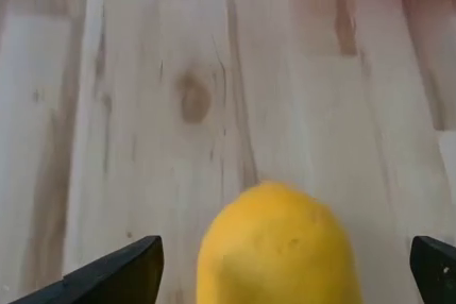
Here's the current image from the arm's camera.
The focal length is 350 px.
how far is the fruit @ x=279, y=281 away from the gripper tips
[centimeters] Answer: Roughly 1.4 centimeters.
